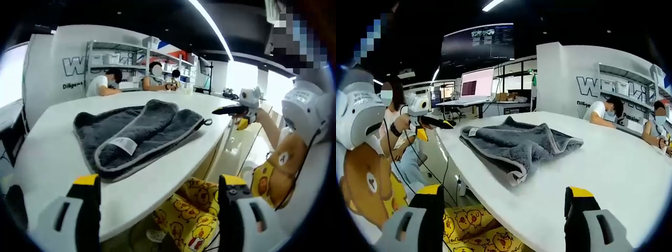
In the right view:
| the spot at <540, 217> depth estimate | 12.2 centimeters. |
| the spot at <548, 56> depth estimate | 227.5 centimeters. |
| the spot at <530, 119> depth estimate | 77.3 centimeters. |
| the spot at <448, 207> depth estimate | 34.2 centimeters. |
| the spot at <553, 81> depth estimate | 242.2 centimeters. |
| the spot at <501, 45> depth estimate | 59.5 centimeters. |
